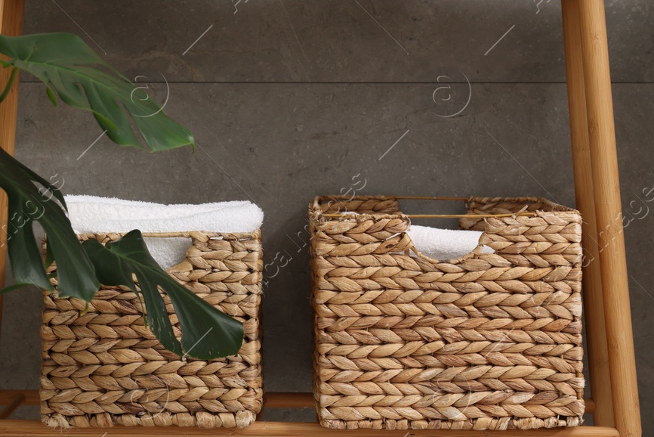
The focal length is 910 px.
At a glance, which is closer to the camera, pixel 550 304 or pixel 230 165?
pixel 550 304

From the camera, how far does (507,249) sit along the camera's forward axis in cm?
115

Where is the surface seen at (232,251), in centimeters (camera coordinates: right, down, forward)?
(-12, 4, 115)

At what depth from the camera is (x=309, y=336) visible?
56.6 inches

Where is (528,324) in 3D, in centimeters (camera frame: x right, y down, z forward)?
(26, 14, 116)

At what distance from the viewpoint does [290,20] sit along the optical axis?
1436mm

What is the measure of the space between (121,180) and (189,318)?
46 centimetres

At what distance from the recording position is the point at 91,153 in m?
1.43

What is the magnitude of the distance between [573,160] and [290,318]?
49 cm

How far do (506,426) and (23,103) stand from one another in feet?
2.88

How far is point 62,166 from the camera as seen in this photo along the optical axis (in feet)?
4.68

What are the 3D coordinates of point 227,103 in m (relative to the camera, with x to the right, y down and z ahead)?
(-0.16, -0.18, 1.43)

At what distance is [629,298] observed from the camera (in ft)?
4.53

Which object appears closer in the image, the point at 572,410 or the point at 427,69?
the point at 572,410

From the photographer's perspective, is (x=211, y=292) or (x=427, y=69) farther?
(x=427, y=69)

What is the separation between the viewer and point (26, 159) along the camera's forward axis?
4.67ft

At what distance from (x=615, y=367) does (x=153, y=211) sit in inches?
25.2

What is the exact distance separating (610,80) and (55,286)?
86cm

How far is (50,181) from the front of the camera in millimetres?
1422

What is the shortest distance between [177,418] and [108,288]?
7.4 inches

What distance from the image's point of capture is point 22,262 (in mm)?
917
